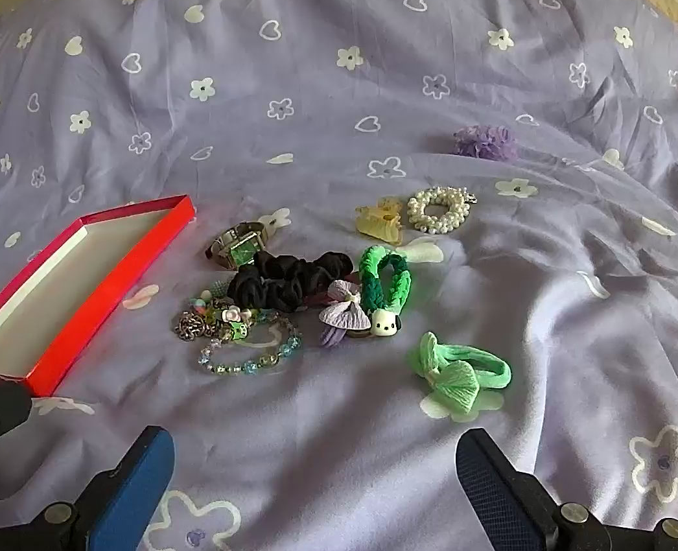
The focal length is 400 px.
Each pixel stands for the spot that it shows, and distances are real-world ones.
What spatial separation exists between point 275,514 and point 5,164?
2.903 feet

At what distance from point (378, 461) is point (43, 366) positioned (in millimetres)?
254

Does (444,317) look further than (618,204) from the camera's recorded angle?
No

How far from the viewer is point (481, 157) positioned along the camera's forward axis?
434 millimetres

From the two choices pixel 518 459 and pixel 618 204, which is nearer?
pixel 518 459

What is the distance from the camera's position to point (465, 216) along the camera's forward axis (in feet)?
1.103

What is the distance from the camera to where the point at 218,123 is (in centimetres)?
59.7

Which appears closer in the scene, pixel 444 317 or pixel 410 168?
pixel 444 317

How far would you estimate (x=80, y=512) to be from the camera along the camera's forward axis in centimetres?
6.0

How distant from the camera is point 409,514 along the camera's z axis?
14.1cm

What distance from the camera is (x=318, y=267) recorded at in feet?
0.902

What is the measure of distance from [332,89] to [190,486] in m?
0.589

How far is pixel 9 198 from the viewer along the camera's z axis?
0.590 meters

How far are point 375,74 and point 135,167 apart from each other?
411 millimetres

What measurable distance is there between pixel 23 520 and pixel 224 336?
17.9cm

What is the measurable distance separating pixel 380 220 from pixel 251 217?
152 millimetres

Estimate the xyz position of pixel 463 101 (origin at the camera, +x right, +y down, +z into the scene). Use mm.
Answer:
(194, -274, 560)

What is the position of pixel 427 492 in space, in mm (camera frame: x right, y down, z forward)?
(39, 89, 146)

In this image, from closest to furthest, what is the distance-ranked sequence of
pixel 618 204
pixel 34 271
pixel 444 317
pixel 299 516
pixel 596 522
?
pixel 596 522 → pixel 299 516 → pixel 444 317 → pixel 618 204 → pixel 34 271

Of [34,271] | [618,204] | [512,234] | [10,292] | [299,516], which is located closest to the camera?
[299,516]

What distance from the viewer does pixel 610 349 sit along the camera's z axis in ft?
0.648

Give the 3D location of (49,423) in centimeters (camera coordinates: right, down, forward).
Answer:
(-16.9, 8.2, 17.6)

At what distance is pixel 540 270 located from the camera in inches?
9.58
